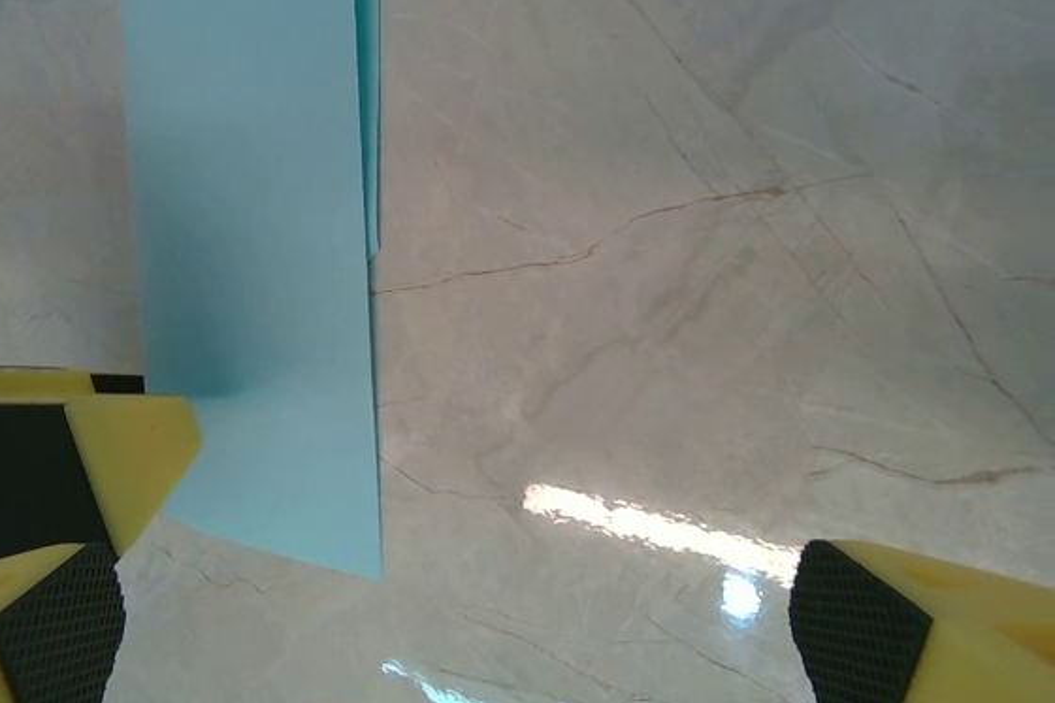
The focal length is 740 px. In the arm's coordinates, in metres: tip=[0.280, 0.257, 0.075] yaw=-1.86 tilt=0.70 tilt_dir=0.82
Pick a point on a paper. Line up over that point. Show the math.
Paper: at (247, 223)
Where the gripper would land: (654, 432)
Error right in the image: about -0.119 m
Error up in the image: about 0.038 m
Image right, in the arm's axes = (cos(yaw), sin(yaw)) = (cos(-1.86), sin(-1.86)) = (-0.285, -0.958)
Image up, in the arm's axes = (-sin(yaw), cos(yaw)) = (0.958, -0.285)
Move = error right * image right + error up * image up = -0.119 * (-0.285, -0.958) + 0.038 * (0.958, -0.285) = (0.070, 0.103) m
Target = tip + move = (0.280, 0.257) + (0.070, 0.103) = (0.350, 0.360) m
Distance to move = sqrt(0.070^2 + 0.103^2) = 0.125 m
Already lined up (within 0.02 m)? 0.125 >= 0.02, so no
